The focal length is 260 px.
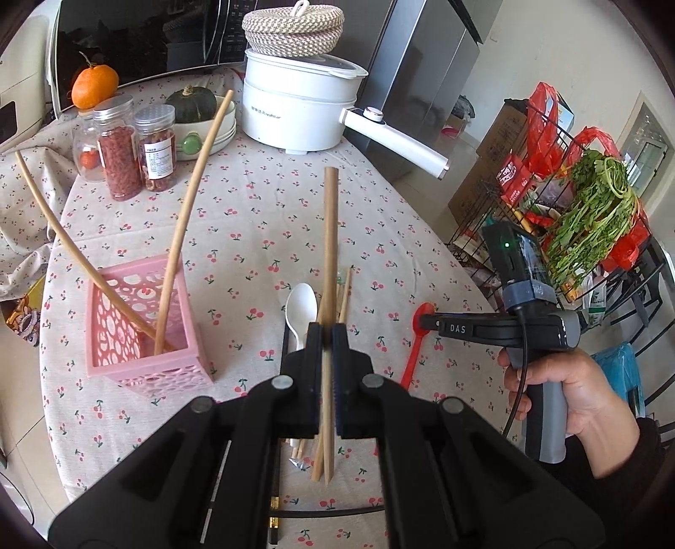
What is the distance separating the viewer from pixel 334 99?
0.370 m

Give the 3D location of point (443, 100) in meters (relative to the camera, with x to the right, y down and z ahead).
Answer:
(0.471, -0.664, 0.814)

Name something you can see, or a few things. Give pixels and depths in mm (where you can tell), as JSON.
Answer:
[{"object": "white spoon", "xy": [301, 311], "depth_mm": 259}, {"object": "orange", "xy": [94, 87]}, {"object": "white electric pot", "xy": [300, 106], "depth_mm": 363}, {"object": "wire rack", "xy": [546, 117]}, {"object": "wooden chopstick", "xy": [330, 237]}, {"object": "pink perforated holder", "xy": [144, 338]}]

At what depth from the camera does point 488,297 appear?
1.388 feet

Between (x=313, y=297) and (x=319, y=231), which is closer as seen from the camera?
(x=313, y=297)

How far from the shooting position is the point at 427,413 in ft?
0.217

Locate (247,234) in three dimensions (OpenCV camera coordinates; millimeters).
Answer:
(-97, -39, 311)

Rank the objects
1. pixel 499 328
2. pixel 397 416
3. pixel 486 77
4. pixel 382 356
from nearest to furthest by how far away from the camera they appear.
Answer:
1. pixel 397 416
2. pixel 499 328
3. pixel 382 356
4. pixel 486 77

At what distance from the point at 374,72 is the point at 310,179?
0.341 metres

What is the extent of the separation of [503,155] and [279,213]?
0.946 m

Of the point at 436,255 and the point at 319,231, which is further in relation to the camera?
the point at 436,255

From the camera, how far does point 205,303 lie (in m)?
0.241

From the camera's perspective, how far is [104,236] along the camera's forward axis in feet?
0.794

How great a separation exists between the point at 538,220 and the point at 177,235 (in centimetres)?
46.7

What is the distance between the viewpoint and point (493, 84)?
1710mm

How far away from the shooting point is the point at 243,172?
0.382 meters

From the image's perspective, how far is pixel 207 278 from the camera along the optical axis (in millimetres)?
259

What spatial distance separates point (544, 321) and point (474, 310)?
201 mm
